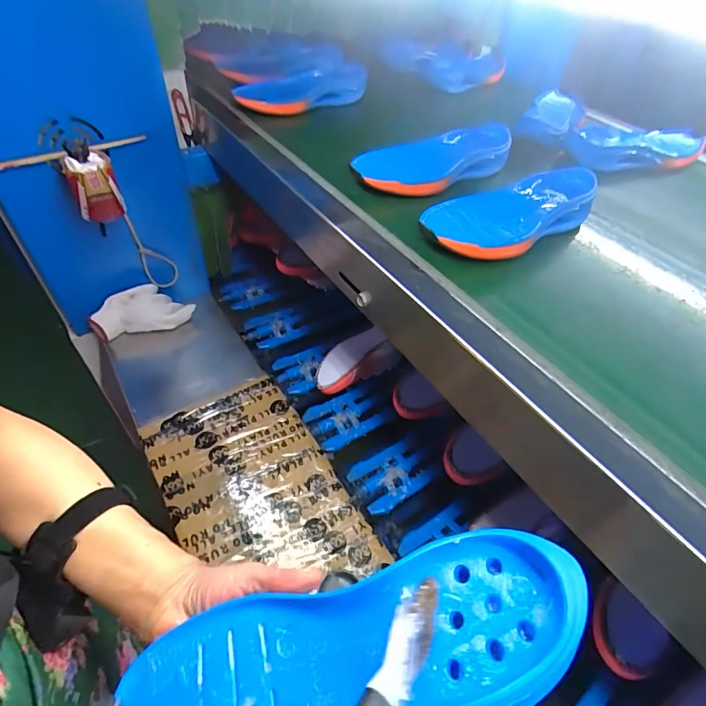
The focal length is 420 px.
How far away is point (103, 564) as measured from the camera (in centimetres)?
30.1

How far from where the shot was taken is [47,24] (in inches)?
23.12

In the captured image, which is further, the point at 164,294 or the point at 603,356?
the point at 164,294

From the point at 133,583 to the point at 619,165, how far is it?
80.2 centimetres

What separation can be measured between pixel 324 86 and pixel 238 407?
57.8 cm

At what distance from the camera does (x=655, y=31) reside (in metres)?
0.73

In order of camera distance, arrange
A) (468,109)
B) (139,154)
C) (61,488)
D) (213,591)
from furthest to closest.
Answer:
(468,109) → (139,154) → (61,488) → (213,591)

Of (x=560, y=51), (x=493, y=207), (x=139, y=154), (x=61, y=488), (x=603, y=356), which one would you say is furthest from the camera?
(x=560, y=51)

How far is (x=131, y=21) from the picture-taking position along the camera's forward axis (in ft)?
1.85

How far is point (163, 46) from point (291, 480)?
693 millimetres

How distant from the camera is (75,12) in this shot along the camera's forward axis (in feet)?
1.88

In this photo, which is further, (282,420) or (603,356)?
(282,420)

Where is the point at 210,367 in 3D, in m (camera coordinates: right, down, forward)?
(-0.304, 0.032, 0.892)

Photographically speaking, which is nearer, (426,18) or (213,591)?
(213,591)

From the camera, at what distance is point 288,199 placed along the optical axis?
536mm

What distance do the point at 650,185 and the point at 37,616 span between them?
89.7cm

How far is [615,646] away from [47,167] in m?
1.01

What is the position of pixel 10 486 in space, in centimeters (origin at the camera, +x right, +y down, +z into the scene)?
(-25.6, 10.0, 31.3)

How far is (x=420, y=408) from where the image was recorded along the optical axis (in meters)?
0.68

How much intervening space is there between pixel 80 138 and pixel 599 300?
0.73 meters

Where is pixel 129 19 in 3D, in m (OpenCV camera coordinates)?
(-0.301, -0.449, 0.564)

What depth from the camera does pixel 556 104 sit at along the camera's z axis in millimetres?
777

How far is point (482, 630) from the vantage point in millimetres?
215
